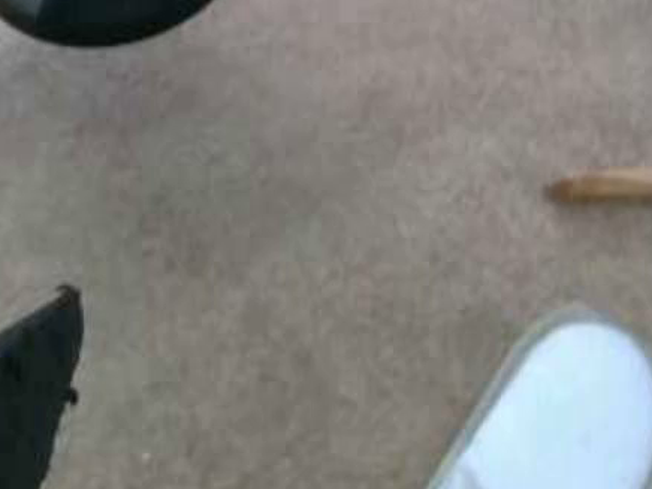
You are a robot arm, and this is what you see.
| depth to point (560,120) | 50.4 centimetres |
| point (458,477) vs point (127,129) closest | point (458,477) |
| point (135,138) depth (from camera) | 47.7 centimetres |
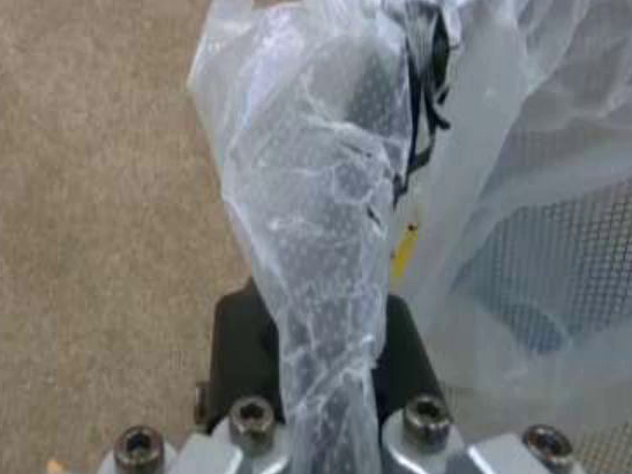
| depth to point (457,346) | 23.0 centimetres |
| point (125,135) vs point (263,467) closest | point (263,467) |
| point (584,310) depth (from camera) | 22.1 centimetres |
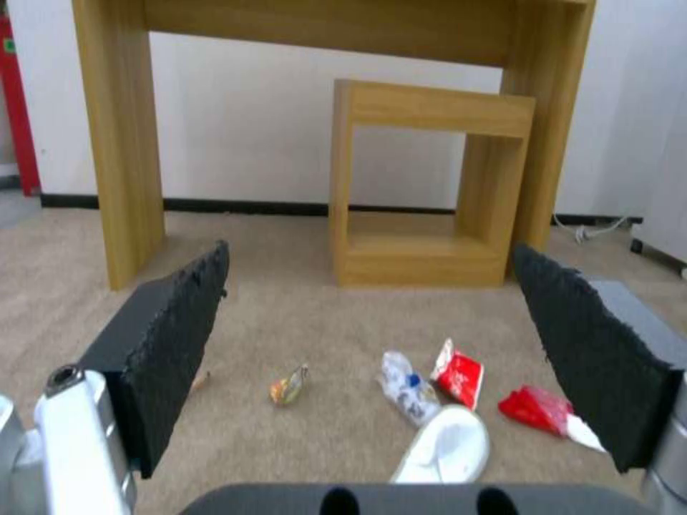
| depth to point (340,463) | 59.2 centimetres |
| point (235,384) vs point (282,327) closest | point (235,384) |
| point (658,305) depth (from camera) | 117.2 centimetres |
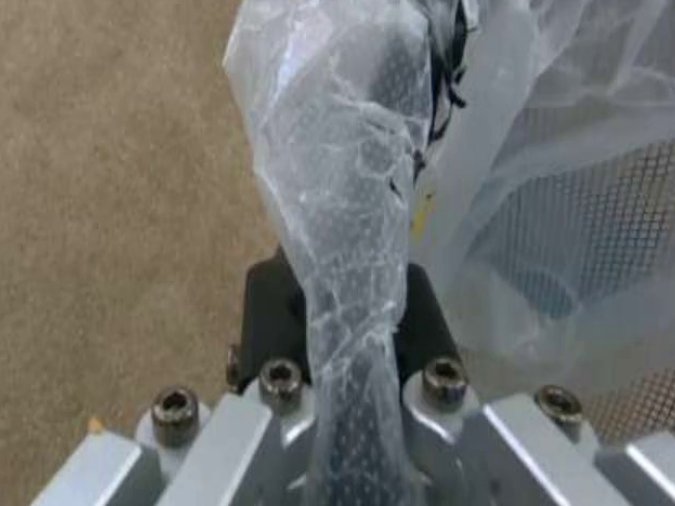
| depth to point (37,409) | 36.4 centimetres |
| point (44,100) vs point (4,390) closest | point (4,390) |
| point (185,119) depth (from camera) | 53.4 centimetres |
